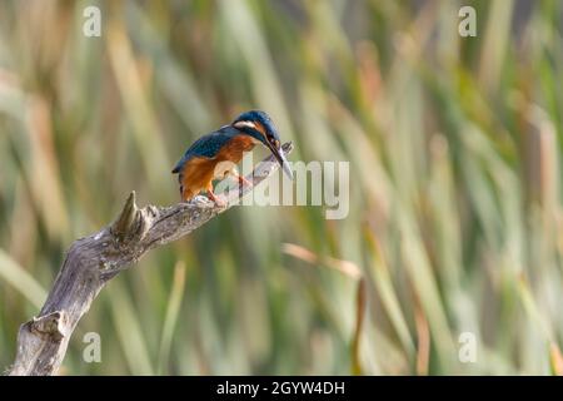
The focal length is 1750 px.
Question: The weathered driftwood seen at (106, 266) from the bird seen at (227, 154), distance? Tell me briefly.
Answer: It comes to 0.19 meters.

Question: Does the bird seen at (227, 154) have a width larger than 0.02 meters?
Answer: Yep.

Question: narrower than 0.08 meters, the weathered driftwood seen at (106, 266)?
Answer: Yep.

